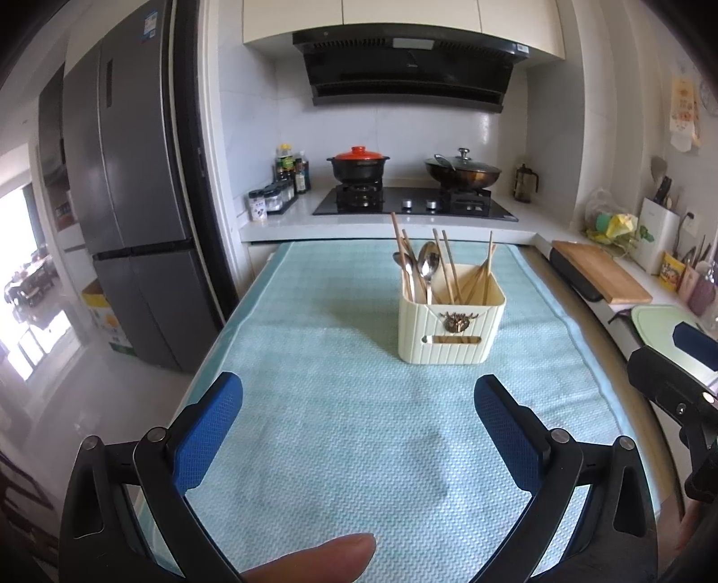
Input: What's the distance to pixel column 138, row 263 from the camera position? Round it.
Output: 94 cm.
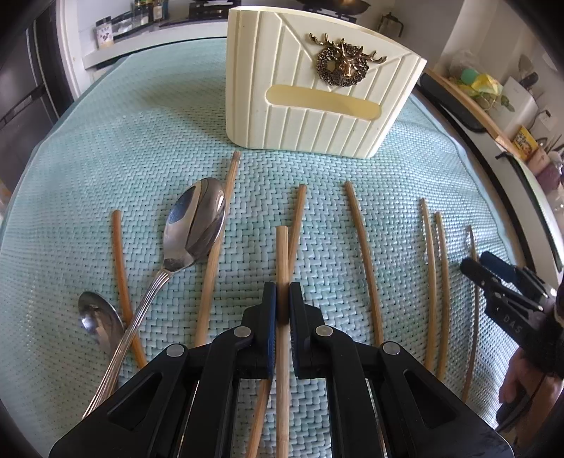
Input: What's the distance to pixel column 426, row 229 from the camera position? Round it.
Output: 18 cm.
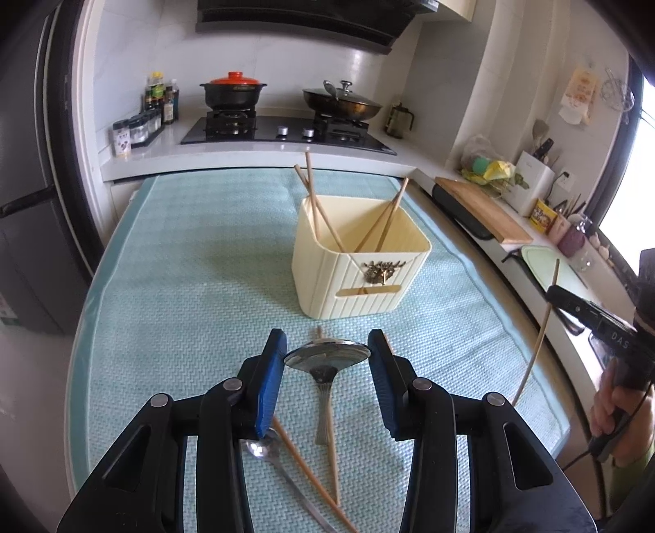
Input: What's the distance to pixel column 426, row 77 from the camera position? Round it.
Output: 90 cm.
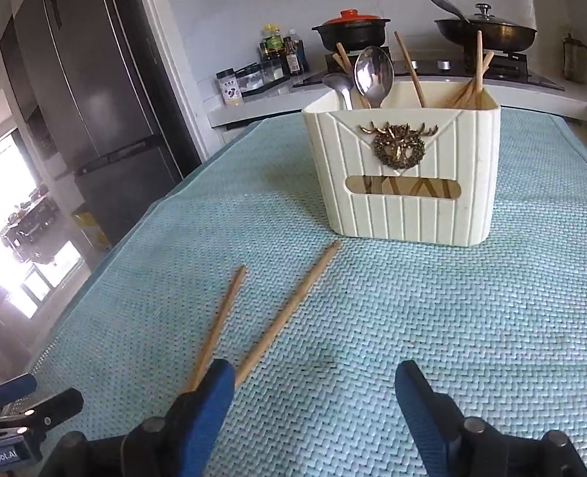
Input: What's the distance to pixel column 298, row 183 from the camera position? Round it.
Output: 42 cm.
